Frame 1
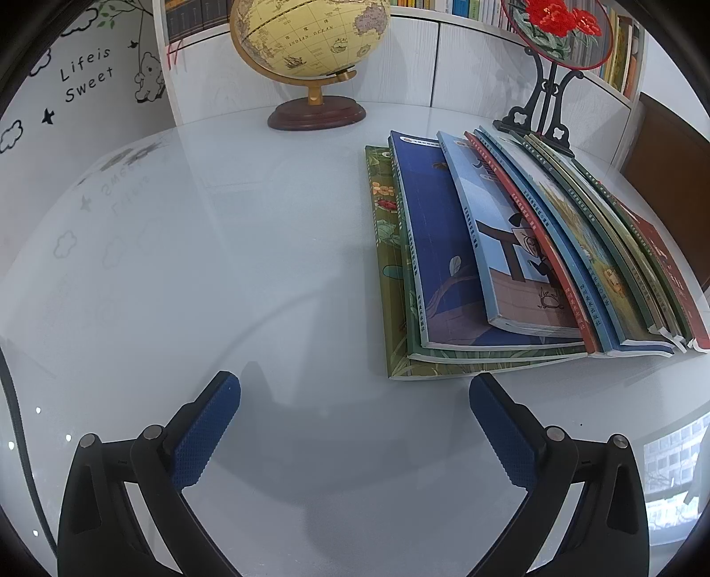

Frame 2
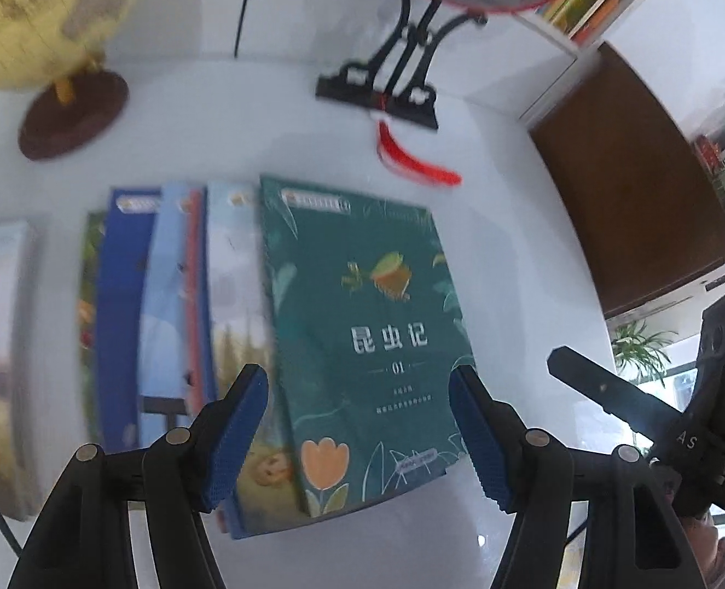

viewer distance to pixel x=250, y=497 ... 15.5 centimeters
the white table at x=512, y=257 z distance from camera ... 35.8 centimeters
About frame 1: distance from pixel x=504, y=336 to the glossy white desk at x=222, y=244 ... 17.3 centimeters
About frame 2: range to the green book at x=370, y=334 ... 22.6 centimeters
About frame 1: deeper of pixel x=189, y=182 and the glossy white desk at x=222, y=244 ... pixel x=189, y=182
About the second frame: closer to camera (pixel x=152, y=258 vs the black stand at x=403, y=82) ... pixel x=152, y=258
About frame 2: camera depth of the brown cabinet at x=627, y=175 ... 35.6 centimeters
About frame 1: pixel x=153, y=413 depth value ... 9.8 centimeters
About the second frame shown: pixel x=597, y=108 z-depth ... 38.2 centimeters
